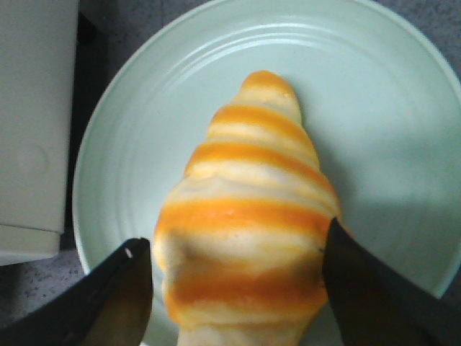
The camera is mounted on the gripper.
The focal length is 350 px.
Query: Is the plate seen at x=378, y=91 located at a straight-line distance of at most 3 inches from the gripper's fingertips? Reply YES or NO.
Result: NO
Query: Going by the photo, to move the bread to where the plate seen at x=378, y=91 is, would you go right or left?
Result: right
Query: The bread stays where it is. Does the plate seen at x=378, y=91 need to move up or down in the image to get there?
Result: down
